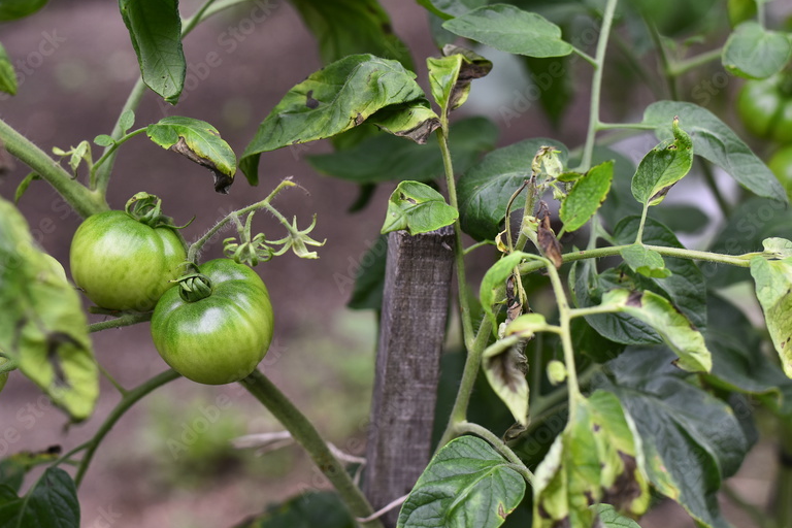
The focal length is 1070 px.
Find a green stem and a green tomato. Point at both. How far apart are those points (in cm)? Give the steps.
Green stem: pixel (455, 234), depth ≈ 48.3 cm
Green tomato: pixel (216, 326), depth ≈ 44.1 cm
Gap in the image plane ≈ 11.2 cm
Depth gap = 48.3 - 44.1 = 4.2 cm
Total distance = √(gap in the image plane² + depth gap²) = √(11.2² + 4.2²) = 12.0 cm
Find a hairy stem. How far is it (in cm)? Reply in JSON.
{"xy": [319, 455], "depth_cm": 52.6}
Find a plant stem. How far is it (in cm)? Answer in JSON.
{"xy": [600, 73], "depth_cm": 51.6}
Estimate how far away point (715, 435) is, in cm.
55.0
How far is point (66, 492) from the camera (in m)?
0.54
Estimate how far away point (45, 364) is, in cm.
34.2
